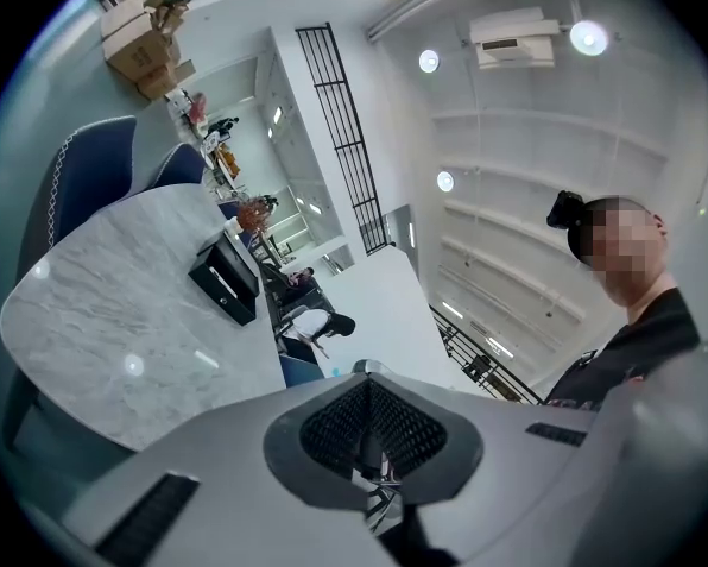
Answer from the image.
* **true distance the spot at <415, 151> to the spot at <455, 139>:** 3.7 feet
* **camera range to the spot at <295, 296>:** 12.2 feet
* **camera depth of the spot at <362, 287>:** 13.5 feet
